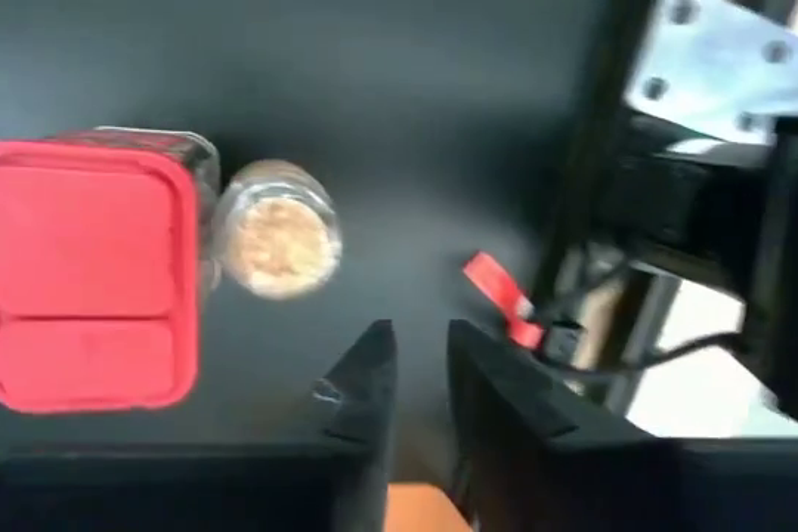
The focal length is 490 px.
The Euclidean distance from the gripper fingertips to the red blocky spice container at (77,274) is 3.2 inches.
